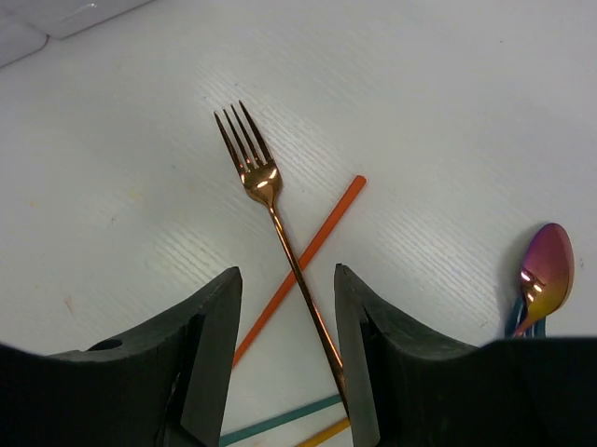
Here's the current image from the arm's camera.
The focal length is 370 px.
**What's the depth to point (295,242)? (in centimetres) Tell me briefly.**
Along the camera's viewing axis, point (295,242) is 22.6 cm out.

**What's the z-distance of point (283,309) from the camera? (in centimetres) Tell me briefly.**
Looking through the camera, point (283,309) is about 22.7 cm away.

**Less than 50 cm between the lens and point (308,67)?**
yes

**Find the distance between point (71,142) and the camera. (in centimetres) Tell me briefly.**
In camera coordinates, point (71,142) has a depth of 23.4 cm.

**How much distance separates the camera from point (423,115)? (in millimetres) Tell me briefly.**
From where the picture was taken, point (423,115) is about 220 mm away.

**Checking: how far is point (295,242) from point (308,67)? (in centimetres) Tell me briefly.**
distance from point (295,242) to point (308,67) is roughly 10.7 cm

